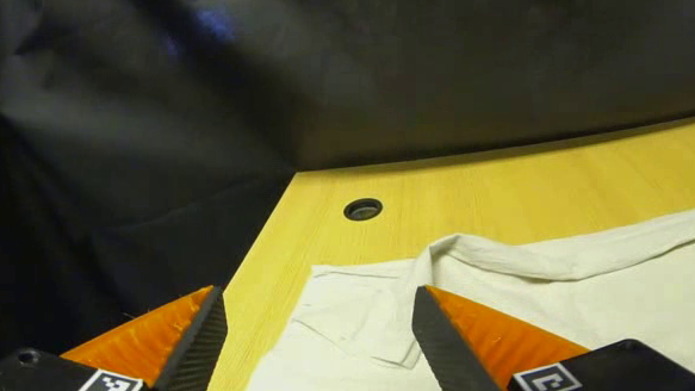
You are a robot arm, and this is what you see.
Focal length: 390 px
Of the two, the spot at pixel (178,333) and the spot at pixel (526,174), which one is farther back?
spot at pixel (526,174)

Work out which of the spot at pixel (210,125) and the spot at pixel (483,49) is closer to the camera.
spot at pixel (483,49)

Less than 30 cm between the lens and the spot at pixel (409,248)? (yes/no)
no

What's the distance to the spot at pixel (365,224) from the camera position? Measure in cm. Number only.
47.9

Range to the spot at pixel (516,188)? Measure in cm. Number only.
47.3

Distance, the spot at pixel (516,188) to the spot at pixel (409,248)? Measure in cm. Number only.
17.8

